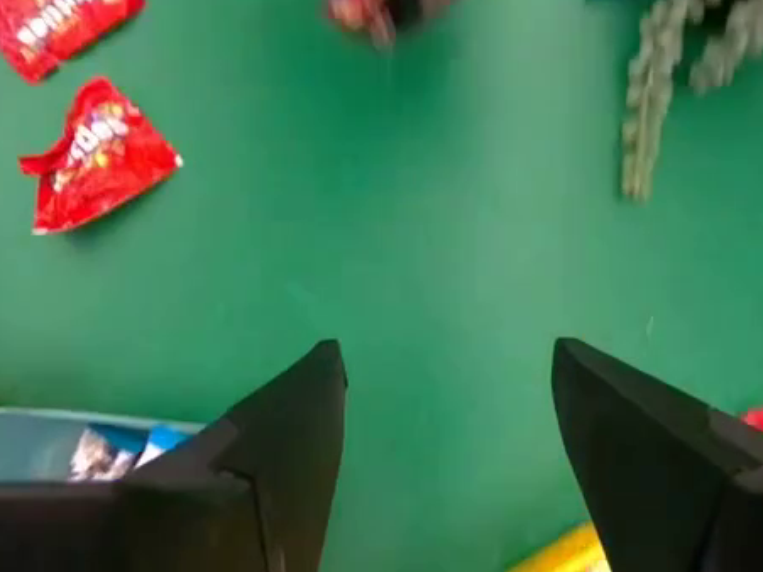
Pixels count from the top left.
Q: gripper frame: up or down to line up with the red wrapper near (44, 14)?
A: The gripper should go up.
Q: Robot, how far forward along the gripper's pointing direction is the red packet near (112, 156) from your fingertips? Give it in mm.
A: Around 202mm to go.
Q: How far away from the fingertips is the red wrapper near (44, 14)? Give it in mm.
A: About 347mm from the red wrapper near (44, 14).
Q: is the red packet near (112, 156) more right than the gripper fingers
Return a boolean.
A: false
